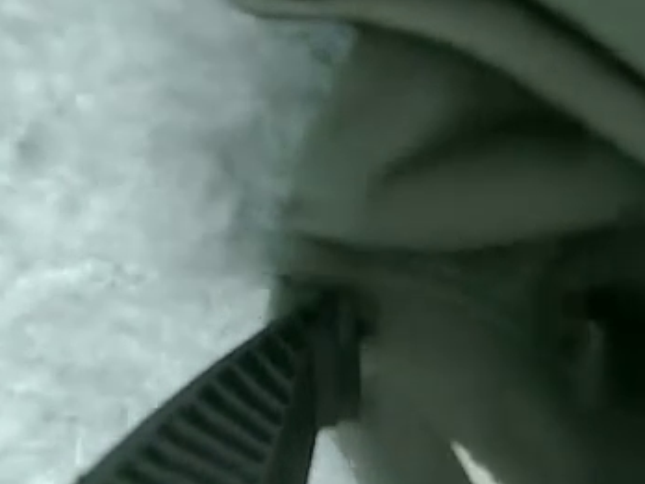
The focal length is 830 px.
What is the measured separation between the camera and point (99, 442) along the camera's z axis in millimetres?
139

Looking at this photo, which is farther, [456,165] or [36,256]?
[36,256]

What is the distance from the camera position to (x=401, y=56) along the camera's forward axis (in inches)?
3.98

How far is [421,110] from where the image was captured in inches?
3.99

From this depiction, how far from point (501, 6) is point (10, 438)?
102mm

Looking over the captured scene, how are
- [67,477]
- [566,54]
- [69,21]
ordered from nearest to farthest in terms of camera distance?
[566,54], [69,21], [67,477]

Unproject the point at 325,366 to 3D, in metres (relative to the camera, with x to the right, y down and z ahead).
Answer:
(0.000, 0.017, 0.116)

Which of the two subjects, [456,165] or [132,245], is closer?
[456,165]

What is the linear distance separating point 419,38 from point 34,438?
8.9 centimetres

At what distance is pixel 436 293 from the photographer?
11.5cm

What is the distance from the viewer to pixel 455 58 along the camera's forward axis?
98mm

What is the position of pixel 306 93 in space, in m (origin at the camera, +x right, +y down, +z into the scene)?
(-0.002, -0.021, 0.118)

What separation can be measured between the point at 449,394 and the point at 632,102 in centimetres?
4.6

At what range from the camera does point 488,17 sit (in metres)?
0.091

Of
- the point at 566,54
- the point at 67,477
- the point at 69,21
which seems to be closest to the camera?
the point at 566,54

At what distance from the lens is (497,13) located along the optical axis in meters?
0.091

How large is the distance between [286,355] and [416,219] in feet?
0.082

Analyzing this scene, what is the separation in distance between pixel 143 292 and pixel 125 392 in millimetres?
17

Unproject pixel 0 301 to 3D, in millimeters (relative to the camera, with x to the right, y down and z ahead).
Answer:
(-48, 9, 134)

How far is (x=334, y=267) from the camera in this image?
0.119m

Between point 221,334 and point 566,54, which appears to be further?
point 221,334

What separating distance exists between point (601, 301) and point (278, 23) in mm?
58

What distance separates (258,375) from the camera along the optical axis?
0.358 ft
